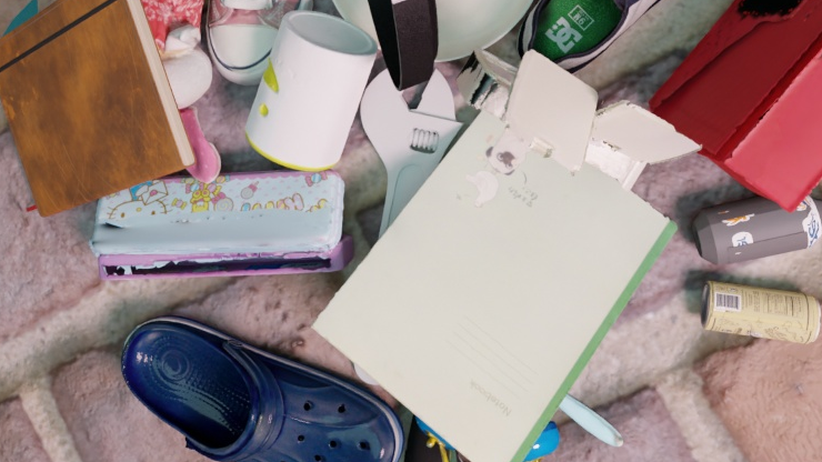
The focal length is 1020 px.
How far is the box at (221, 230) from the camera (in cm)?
84.7
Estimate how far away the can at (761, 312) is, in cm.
78.9
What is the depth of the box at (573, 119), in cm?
73.2
